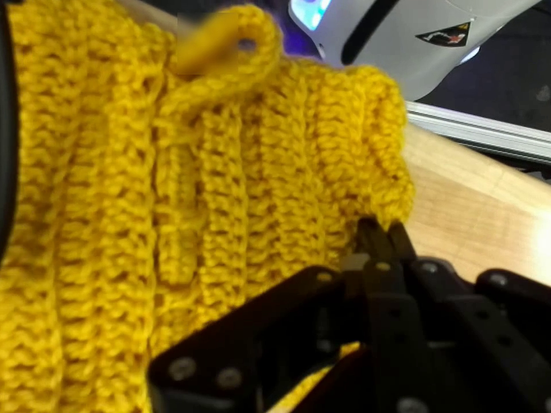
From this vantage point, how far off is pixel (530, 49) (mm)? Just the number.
414
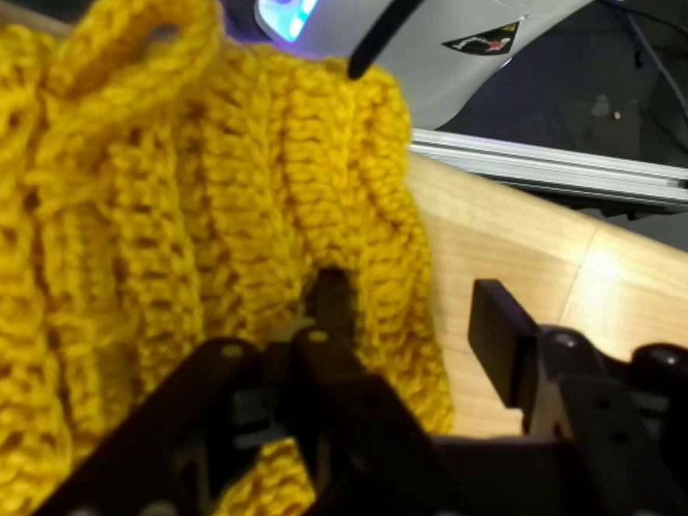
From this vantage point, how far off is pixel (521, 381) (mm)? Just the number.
137
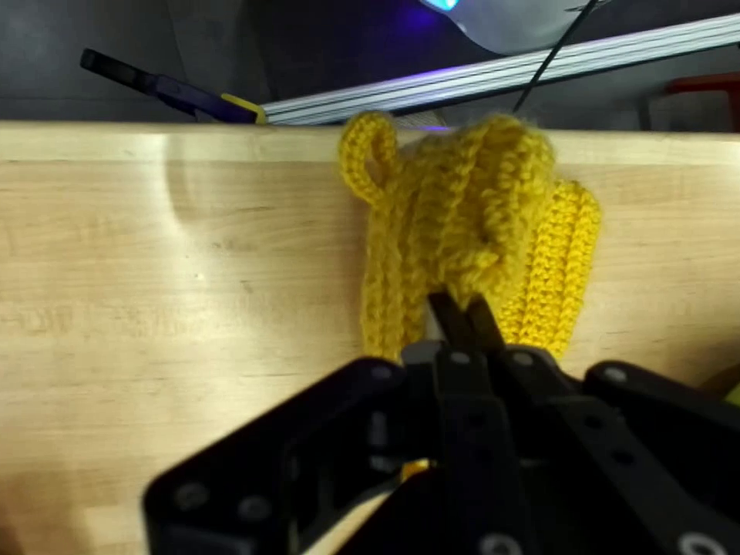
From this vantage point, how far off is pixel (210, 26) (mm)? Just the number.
475
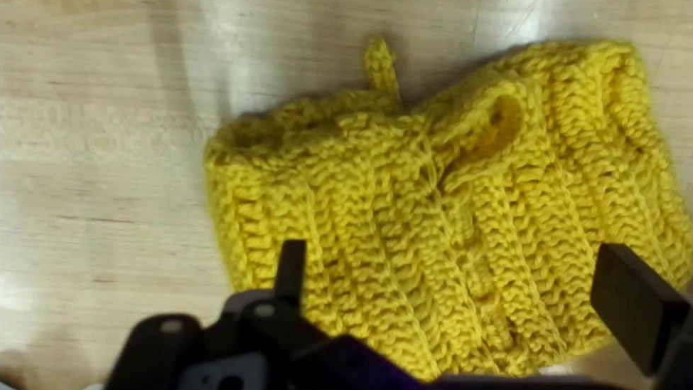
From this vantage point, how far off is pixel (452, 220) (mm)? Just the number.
211
